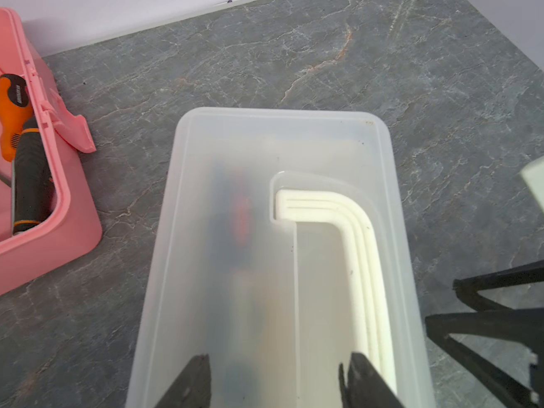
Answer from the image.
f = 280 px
To line up with the orange-handled screwdriver @ (12, 102), the gripper must shift left.
Counting only the direction the gripper points, the orange-handled screwdriver @ (12, 102) is ahead of the jaw tips by 26cm.
To line the gripper up with the orange-handled screwdriver @ (12, 102) in its own frame, it must move 5cm up.
